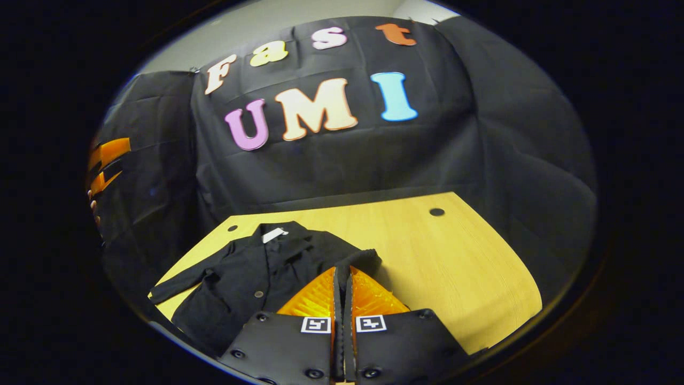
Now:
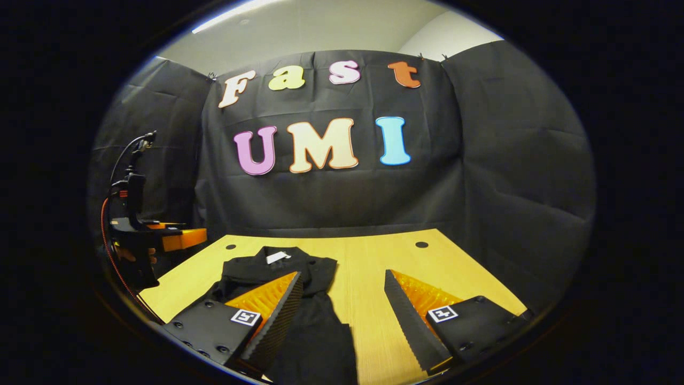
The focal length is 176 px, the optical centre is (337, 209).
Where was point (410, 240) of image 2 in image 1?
[423, 206]
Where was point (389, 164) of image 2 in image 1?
[393, 120]
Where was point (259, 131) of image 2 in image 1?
[248, 106]
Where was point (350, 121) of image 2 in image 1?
[343, 80]
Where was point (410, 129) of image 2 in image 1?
[411, 83]
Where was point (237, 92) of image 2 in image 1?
[221, 76]
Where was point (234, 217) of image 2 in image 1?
[238, 196]
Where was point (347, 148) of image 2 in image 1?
[342, 108]
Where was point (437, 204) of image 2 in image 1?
[453, 164]
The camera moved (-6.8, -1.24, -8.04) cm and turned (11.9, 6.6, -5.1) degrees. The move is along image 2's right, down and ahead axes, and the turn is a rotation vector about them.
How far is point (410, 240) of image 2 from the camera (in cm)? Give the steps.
In image 1: (423, 206)
Lens distortion: too large to triangulate
Estimated depth ~ 64.7 cm
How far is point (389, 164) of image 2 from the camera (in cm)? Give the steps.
In image 1: (393, 120)
Lens distortion: too large to triangulate
Estimated depth ~ 86.0 cm
